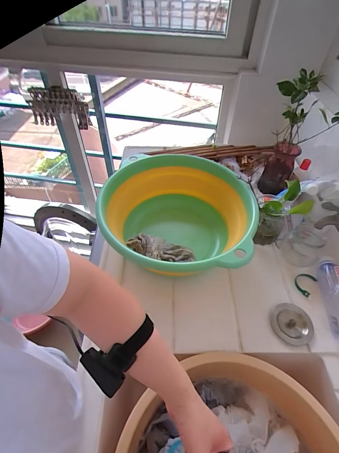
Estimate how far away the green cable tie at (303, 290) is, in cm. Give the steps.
Opposite edges: (312, 275), (303, 295)
Real size ~ 5.2 cm
Size in pixels = sqrt((312 - 303)**2 + (295 - 275)**2) = 22 px
Focal length ~ 250 px
Distance = focal length * real size / size in pixels = 250 * 5.2 / 22 = 59.1 cm
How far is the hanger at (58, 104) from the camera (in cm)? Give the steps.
Opposite edges: (27, 102), (88, 110)
Real size ~ 29.2 cm
Size in pixels = sqrt((88 - 27)**2 + (110 - 102)**2) = 62 px
Distance = focal length * real size / size in pixels = 250 * 29.2 / 62 = 117.7 cm
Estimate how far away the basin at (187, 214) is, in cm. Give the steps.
Opposite edges: (96, 214), (258, 214)
Real size ~ 40.6 cm
Size in pixels = 258 - 96 = 162 px
Distance = focal length * real size / size in pixels = 250 * 40.6 / 162 = 62.7 cm
